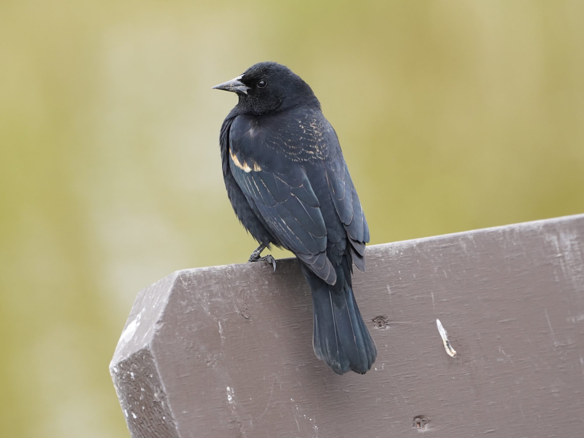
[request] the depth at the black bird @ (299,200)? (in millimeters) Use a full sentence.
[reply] The black bird @ (299,200) lies at roughly 549 mm from the camera.
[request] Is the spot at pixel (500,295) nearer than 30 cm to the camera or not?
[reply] no
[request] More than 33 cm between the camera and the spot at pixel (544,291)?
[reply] yes
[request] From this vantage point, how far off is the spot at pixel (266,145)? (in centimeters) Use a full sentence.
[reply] Seen from the camera, the spot at pixel (266,145) lies at a depth of 59.9 cm.
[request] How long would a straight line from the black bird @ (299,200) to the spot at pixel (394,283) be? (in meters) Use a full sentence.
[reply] Taking depth into account, the black bird @ (299,200) and the spot at pixel (394,283) are 0.091 m apart.
